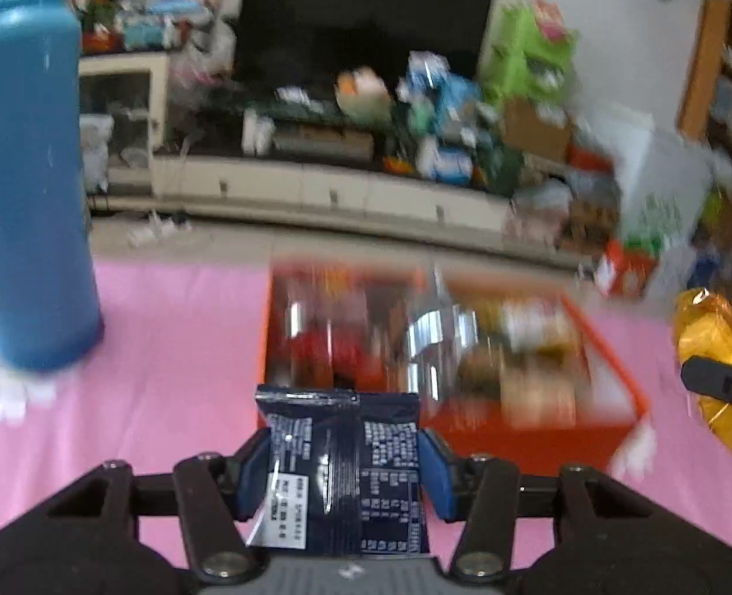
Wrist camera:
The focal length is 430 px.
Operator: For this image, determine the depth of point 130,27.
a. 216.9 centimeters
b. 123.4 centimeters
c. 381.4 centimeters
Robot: b
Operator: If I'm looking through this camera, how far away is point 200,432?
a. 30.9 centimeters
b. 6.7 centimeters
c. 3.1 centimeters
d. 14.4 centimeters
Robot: a
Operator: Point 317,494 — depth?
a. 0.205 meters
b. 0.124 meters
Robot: b
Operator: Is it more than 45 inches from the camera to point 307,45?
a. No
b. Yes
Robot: b
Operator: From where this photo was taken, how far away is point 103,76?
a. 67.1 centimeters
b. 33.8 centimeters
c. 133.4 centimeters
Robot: c
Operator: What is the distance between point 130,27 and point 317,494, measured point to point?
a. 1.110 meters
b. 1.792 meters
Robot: b
